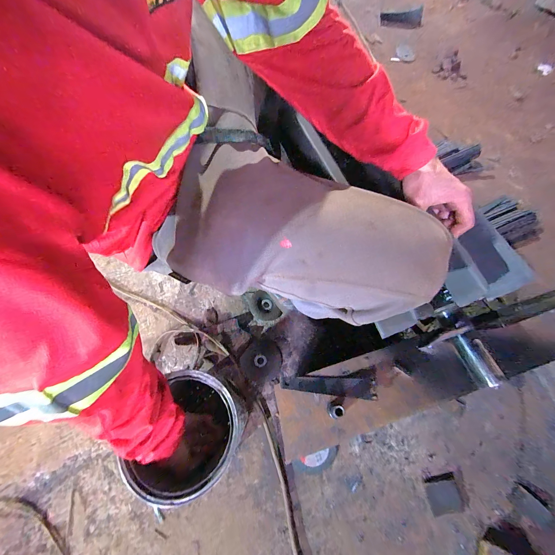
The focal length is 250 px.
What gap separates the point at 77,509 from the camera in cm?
48.1

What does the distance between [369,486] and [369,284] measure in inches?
19.02

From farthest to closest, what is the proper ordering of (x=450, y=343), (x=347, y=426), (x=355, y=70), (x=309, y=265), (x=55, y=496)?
(x=55, y=496) > (x=450, y=343) > (x=347, y=426) > (x=355, y=70) > (x=309, y=265)

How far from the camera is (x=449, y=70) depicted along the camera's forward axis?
43.50 inches

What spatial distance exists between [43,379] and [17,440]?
549mm

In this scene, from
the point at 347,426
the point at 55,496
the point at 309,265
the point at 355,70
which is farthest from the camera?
the point at 55,496

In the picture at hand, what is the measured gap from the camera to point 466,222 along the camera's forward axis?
1.141 ft

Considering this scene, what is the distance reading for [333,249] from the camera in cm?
24.5

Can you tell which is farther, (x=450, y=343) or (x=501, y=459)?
(x=501, y=459)

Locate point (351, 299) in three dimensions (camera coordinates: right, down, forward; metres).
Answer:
(0.080, 0.024, 0.270)

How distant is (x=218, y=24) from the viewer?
30.2 cm

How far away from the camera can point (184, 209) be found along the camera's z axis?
12.40 inches

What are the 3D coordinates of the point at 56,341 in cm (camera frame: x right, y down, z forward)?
(-16.7, 4.8, 18.8)

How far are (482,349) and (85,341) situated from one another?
496 mm

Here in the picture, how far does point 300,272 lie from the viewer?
26.7 centimetres

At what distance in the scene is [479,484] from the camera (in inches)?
19.13

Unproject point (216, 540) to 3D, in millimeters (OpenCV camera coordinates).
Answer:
(-111, 476, 450)

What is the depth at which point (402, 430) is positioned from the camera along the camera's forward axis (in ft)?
1.725

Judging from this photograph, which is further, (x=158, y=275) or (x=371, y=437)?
(x=158, y=275)

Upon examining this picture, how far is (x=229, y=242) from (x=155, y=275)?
19.28 inches

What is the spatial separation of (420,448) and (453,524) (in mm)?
120

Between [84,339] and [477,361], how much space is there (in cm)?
49.3

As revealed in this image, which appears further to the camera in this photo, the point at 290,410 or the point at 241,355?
the point at 241,355
